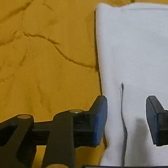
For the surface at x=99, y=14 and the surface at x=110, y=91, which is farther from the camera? surface at x=99, y=14
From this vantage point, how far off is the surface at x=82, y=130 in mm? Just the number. 105
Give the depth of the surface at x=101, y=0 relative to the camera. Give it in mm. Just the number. 271
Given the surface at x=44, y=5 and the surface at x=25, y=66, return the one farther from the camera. surface at x=44, y=5
